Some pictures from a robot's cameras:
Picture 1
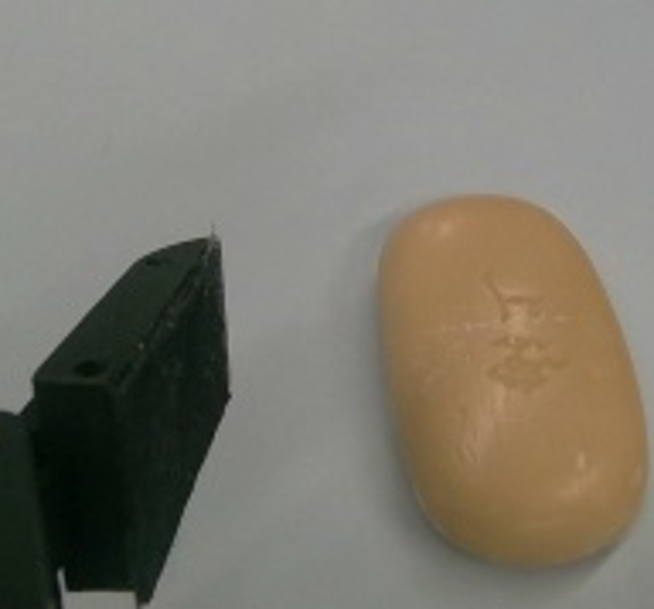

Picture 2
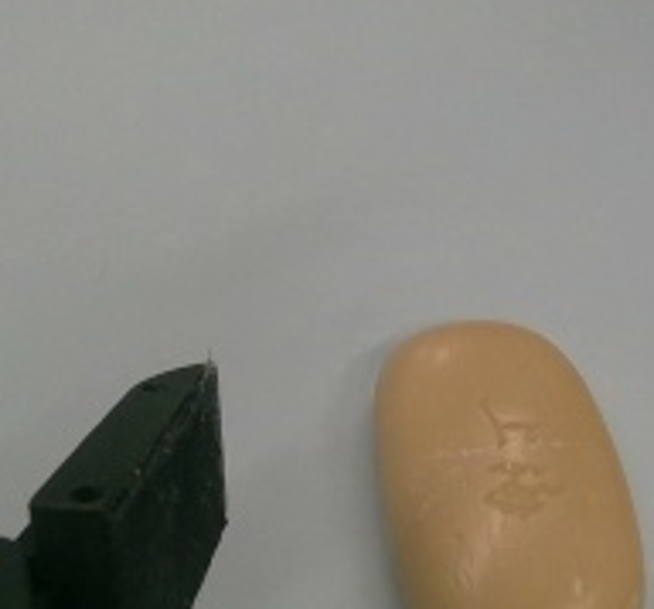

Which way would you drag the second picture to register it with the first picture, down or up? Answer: up
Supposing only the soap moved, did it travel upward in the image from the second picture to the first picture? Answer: yes
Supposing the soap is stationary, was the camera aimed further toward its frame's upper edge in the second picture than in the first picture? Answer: yes
